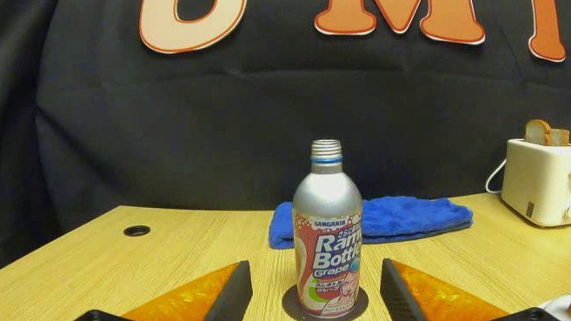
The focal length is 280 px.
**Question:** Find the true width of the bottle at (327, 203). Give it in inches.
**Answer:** Around 2.2in across.

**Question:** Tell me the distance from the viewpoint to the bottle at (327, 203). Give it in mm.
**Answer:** I'd say 209mm.

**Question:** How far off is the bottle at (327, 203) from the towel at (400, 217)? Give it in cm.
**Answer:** Approximately 29.5cm.

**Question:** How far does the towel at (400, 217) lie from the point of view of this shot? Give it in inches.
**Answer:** Depth: 17.8in.

